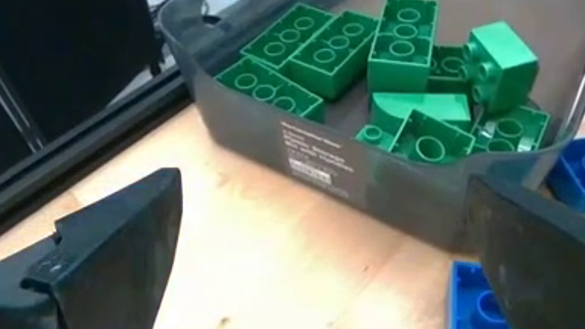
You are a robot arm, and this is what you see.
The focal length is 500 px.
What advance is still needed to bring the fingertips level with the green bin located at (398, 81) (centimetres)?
About 15.5 cm along the axis.
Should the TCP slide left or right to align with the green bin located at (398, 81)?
Pretty sure it's right.
